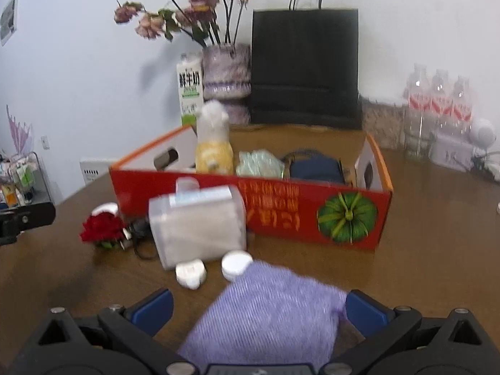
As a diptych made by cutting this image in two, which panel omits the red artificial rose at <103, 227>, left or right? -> right
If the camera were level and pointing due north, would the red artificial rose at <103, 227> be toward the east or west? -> west
